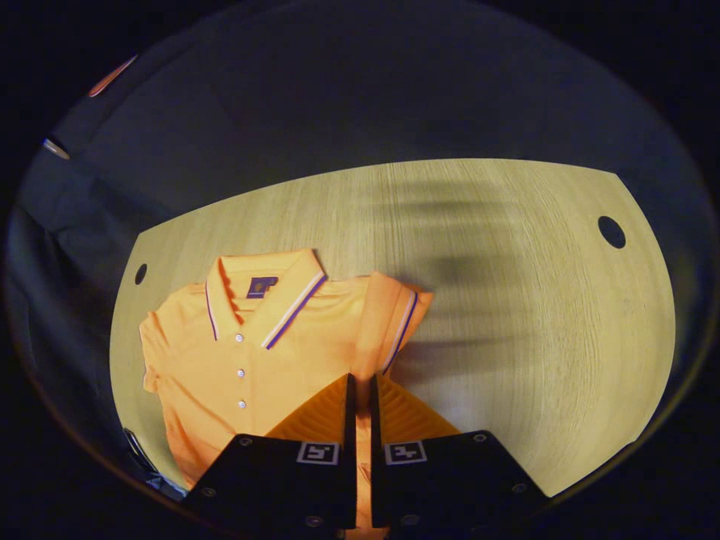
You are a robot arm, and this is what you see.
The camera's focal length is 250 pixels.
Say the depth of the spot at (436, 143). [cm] Approximately 26.0 cm
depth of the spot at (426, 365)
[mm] Approximately 194 mm
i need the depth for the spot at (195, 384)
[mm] Approximately 222 mm
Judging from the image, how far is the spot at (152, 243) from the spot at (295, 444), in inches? Approximately 23.3 in
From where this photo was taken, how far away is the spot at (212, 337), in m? Approximately 0.246 m
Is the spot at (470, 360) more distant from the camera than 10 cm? Yes
